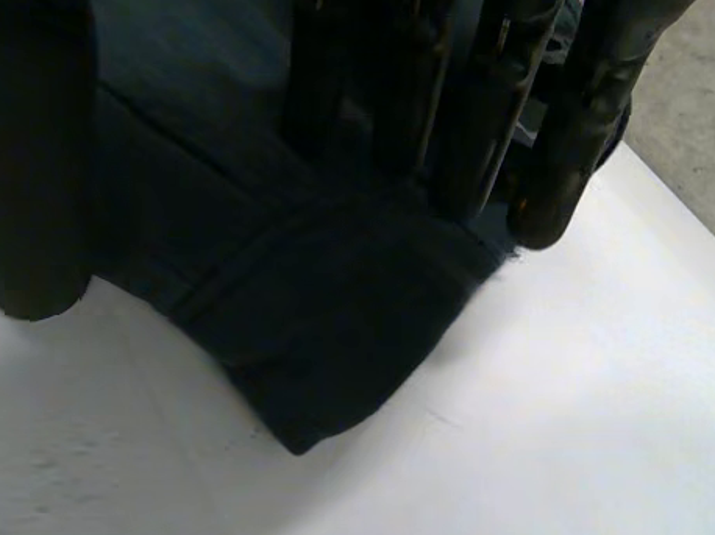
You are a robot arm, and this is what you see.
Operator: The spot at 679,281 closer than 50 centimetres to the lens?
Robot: yes
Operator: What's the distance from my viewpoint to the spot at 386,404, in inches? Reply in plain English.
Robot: The distance from the camera to the spot at 386,404 is 6 inches.
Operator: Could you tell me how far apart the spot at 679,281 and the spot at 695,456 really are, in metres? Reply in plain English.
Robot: The Euclidean distance from the spot at 679,281 to the spot at 695,456 measures 0.16 metres.
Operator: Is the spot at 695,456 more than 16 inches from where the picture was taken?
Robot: no
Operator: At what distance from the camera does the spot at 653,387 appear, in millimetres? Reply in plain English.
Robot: The spot at 653,387 appears at a camera distance of 248 millimetres.
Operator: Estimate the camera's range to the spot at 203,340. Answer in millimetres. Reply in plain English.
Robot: The spot at 203,340 sits 128 millimetres from the camera.
